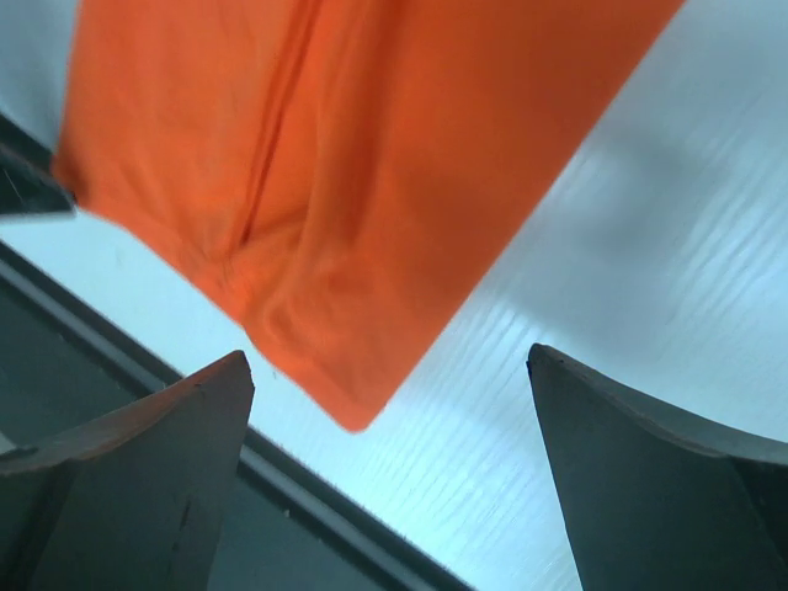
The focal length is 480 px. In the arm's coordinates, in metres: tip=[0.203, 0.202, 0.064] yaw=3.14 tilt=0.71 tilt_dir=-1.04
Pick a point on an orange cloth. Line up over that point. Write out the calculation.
Orange cloth: pixel (333, 160)
Spot straight below the gripper: (447, 309)
Offset right in the picture: about -0.046 m
Offset up in the picture: about 0.059 m
Picture right, in the arm's axes = (cos(yaw), sin(yaw)) = (cos(3.14), sin(3.14)) = (-1.000, 0.002)
Picture up, in the arm's axes = (-sin(yaw), cos(yaw)) = (-0.002, -1.000)
Move = offset right * picture right + offset up * picture up = -0.046 * (-1.000, 0.002) + 0.059 * (-0.002, -1.000) = (0.046, -0.059) m
Target = tip + move = (0.203, 0.202) + (0.046, -0.059) = (0.249, 0.143) m
Length of the move = sqrt(0.046^2 + (-0.059)^2) = 0.075 m
Lined up before the move (within 0.02 m)? 0.075 >= 0.02, so no
